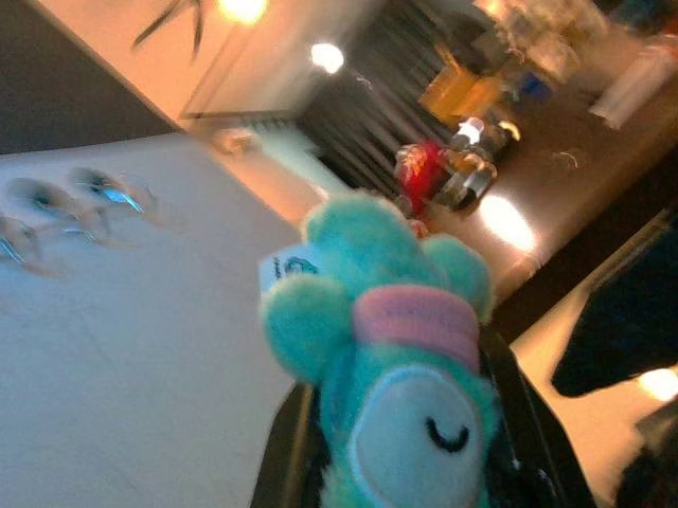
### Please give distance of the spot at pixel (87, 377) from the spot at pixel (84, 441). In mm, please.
Roughly 30 mm

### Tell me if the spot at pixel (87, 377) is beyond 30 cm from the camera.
No

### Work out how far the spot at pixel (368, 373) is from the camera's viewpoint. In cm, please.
Roughly 7.3 cm

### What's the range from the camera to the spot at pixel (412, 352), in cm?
Roughly 7.3 cm

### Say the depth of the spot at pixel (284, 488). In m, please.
Roughly 0.067 m

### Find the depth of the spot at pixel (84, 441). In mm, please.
Roughly 176 mm

